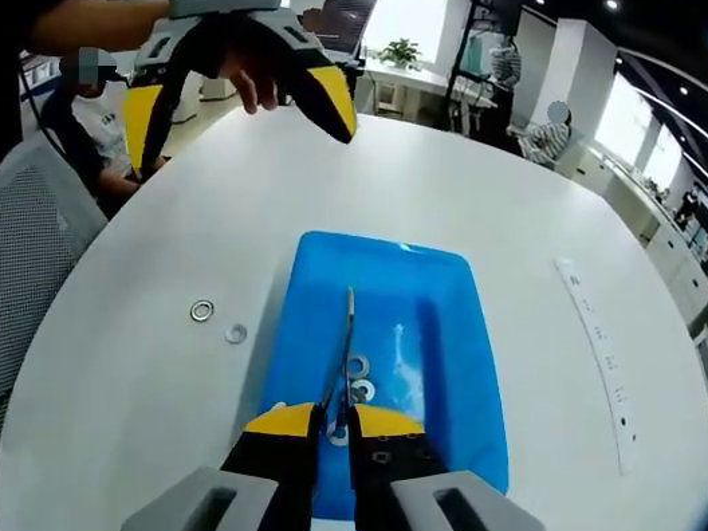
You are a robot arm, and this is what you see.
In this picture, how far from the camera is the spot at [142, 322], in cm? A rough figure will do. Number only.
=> 17
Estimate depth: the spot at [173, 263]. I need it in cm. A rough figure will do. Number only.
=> 22
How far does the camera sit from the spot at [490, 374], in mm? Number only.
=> 136
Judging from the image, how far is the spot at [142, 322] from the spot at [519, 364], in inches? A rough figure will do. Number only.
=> 12
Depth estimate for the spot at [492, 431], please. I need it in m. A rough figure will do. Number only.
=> 0.11
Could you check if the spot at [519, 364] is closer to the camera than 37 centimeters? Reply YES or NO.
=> YES
